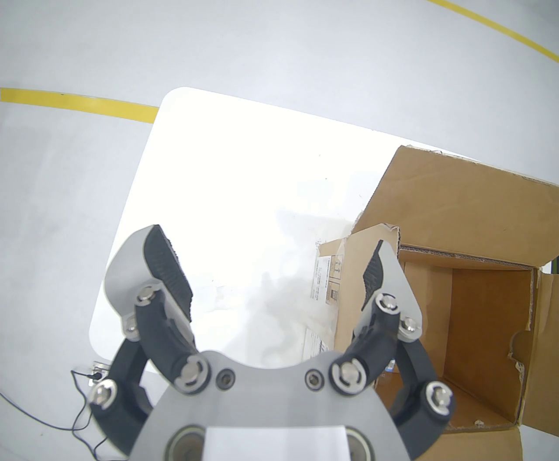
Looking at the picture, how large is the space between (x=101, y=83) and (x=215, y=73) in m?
0.647

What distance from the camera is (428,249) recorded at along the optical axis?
26.5cm

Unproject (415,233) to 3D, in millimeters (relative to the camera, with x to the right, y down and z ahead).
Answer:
(174, 2, 247)

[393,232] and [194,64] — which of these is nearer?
[393,232]

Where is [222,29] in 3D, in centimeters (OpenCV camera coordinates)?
(-29.2, -120.2, 117.1)

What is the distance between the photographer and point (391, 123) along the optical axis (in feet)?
3.752

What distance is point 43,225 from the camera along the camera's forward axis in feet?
3.192

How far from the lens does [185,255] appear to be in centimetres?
40.9

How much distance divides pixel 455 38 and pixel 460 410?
2.111 m

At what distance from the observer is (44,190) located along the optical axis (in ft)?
3.269

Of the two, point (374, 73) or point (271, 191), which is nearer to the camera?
point (271, 191)

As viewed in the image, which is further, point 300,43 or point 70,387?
point 300,43

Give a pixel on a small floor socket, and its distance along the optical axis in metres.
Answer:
(98, 368), 0.888 metres

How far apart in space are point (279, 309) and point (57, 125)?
5.054 ft

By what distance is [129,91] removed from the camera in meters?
1.094

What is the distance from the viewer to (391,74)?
118.6 cm

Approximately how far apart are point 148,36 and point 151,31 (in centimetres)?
4.6

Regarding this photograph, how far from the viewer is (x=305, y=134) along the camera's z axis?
0.450 meters
